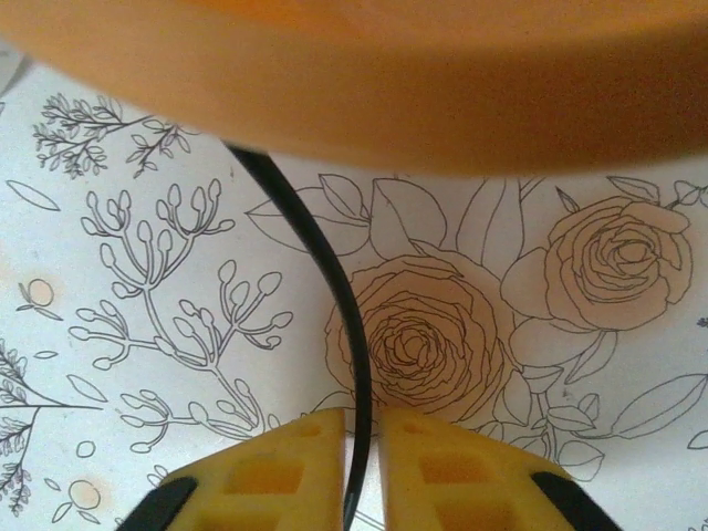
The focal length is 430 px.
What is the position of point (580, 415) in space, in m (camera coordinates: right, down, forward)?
(0.045, 0.031, 0.087)

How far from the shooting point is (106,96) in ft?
0.293

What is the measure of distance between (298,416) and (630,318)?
0.235 ft

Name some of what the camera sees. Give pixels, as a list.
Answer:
- black cable (330, 276)

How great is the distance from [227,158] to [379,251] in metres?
0.037

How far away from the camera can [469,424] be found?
0.300 feet

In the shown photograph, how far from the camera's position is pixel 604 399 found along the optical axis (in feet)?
0.281

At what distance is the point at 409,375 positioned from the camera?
0.092m

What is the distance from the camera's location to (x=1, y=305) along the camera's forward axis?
10.4 centimetres

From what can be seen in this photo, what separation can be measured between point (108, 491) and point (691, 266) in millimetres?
142

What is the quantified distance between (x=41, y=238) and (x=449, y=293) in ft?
0.306

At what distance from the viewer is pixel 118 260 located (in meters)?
0.097

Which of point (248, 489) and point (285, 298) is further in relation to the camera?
point (285, 298)

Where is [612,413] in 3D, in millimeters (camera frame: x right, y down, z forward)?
(51, 30, 86)

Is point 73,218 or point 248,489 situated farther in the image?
point 73,218

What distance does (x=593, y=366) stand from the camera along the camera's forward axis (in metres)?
0.085

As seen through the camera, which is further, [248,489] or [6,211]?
[6,211]

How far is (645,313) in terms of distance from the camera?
0.081 m
